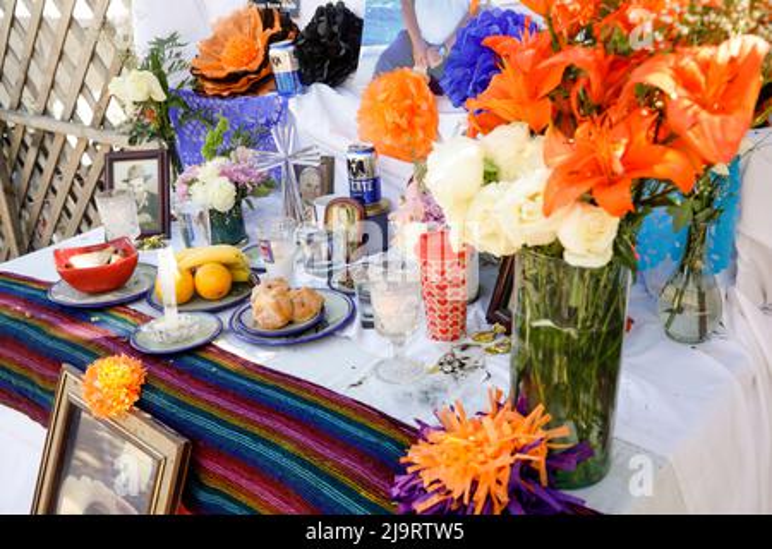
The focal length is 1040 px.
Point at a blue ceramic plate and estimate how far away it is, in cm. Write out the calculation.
Pixel: (313, 333)
Edge pixels: (235, 333), (354, 313)
Apparent size = √((354 - 235)² + (333 - 313)²) = 121 px
Actual size ≈ 17.9 cm
Distance from the camera = focal length · actual size / apparent size = 1040 · 17.9 / 121 = 153.9 cm
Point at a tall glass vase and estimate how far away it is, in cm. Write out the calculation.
Pixel: (570, 350)
Edge pixels: (556, 258), (587, 484)
Apparent size = √((587 - 556)² + (484 - 258)²) = 228 px
Actual size ≈ 25.3 cm
Distance from the camera = focal length · actual size / apparent size = 1040 · 25.3 / 228 = 115.4 cm
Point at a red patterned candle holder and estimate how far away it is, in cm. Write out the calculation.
Pixel: (443, 285)
Edge pixels: (436, 230), (450, 340)
Apparent size = √((450 - 436)² + (340 - 230)²) = 111 px
Actual size ≈ 15.5 cm
Distance from the camera = focal length · actual size / apparent size = 1040 · 15.5 / 111 = 145.2 cm
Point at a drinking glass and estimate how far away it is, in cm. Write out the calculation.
Pixel: (397, 316)
Edge pixels: (392, 258), (400, 383)
Apparent size = √((400 - 392)² + (383 - 258)²) = 125 px
Actual size ≈ 16.9 cm
Distance from the camera = focal length · actual size / apparent size = 1040 · 16.9 / 125 = 140.6 cm
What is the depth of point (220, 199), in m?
1.790
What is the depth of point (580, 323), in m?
1.133
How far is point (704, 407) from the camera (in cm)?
129.9
